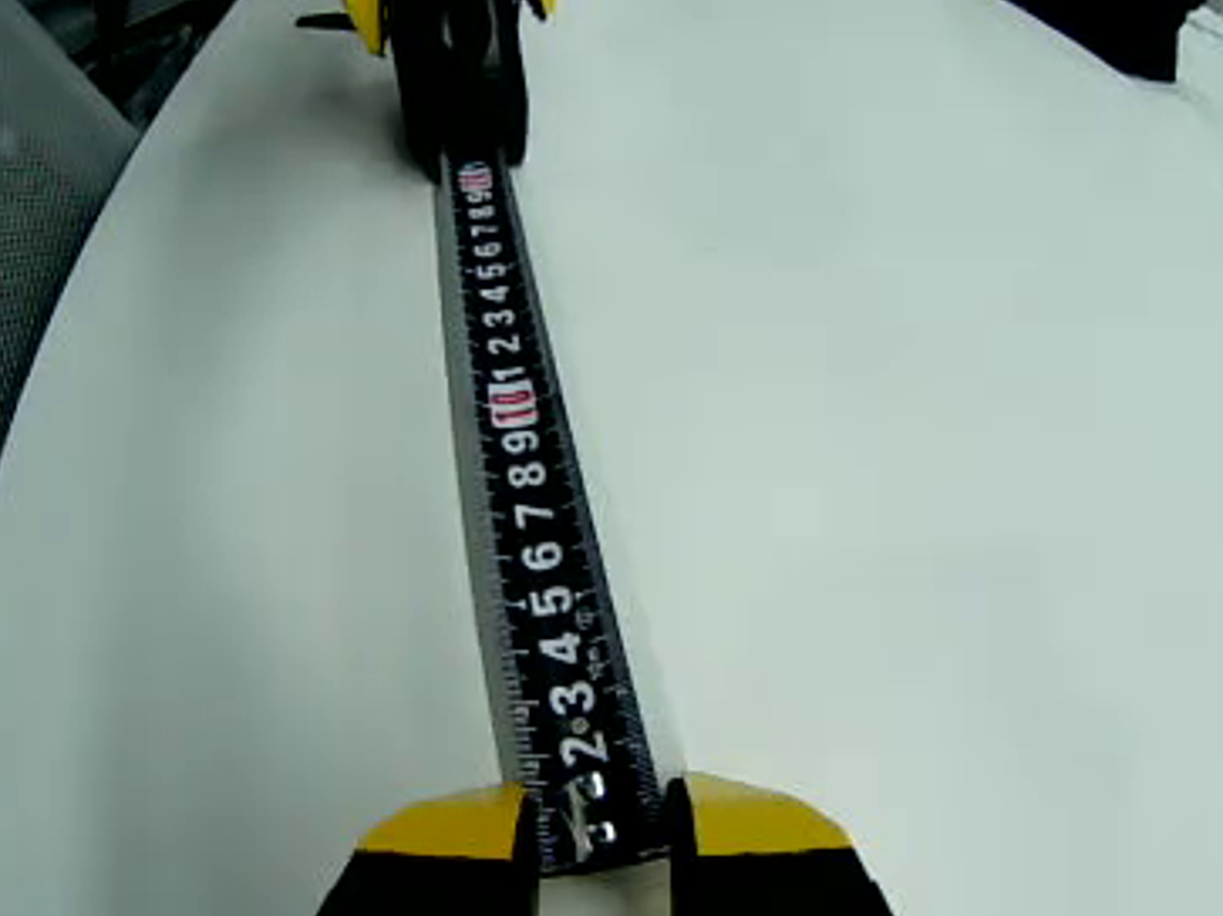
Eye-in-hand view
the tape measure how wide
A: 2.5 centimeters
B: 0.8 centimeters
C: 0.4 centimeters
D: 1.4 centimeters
A
